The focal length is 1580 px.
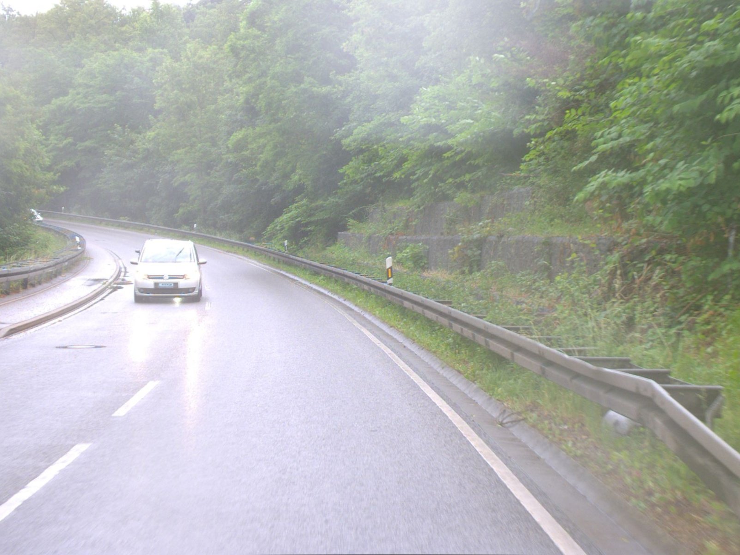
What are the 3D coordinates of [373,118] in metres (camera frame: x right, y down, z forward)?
(0.13, -6.10, 61.16)

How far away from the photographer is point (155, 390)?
1757 centimetres

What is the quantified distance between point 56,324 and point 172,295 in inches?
419

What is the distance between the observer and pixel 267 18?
237 ft

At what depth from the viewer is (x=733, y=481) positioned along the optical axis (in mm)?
8149

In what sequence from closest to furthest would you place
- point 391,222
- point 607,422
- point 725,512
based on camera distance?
point 725,512 < point 607,422 < point 391,222

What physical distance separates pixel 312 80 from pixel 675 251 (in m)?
52.9

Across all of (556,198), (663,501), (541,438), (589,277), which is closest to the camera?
(663,501)

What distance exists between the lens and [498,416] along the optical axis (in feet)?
50.7

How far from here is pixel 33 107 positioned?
69.3m

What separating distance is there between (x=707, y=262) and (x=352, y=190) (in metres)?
47.3

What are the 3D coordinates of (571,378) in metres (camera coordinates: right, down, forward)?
(1.67, 0.83, 13.13)

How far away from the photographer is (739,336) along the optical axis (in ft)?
50.5

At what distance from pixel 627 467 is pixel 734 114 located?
730 centimetres

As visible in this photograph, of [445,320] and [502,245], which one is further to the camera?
[502,245]

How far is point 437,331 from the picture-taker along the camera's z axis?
26167mm

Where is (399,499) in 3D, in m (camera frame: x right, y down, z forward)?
(0.18, 1.35, 9.72)

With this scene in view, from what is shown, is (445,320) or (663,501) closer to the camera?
(663,501)

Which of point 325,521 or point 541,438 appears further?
point 541,438

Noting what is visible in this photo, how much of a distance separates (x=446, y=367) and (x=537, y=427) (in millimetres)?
7804

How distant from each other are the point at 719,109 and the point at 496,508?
971 centimetres

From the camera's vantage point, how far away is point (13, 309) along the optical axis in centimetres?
3461

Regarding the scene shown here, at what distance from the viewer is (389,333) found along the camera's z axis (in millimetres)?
29343
